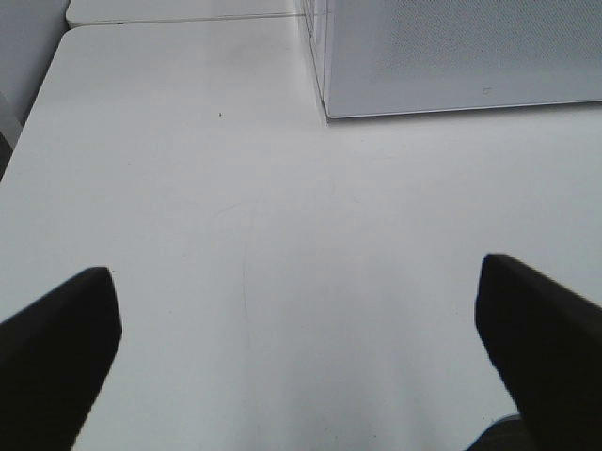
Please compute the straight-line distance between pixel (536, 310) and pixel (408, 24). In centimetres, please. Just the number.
40.1
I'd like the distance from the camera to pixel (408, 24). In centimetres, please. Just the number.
44.2
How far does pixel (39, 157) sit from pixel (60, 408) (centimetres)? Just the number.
47.6
